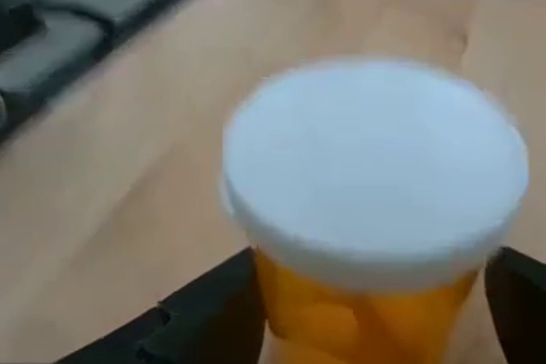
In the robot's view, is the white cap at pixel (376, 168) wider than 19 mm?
yes
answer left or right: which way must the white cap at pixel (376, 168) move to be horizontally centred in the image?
left
